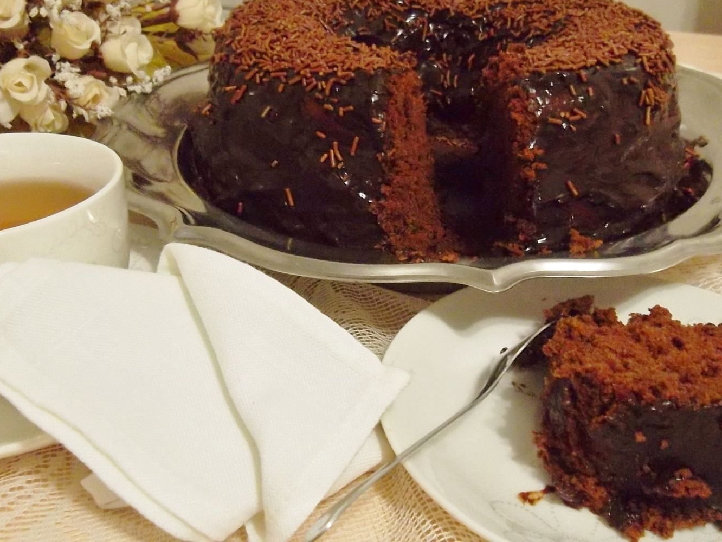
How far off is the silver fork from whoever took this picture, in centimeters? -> 31.3
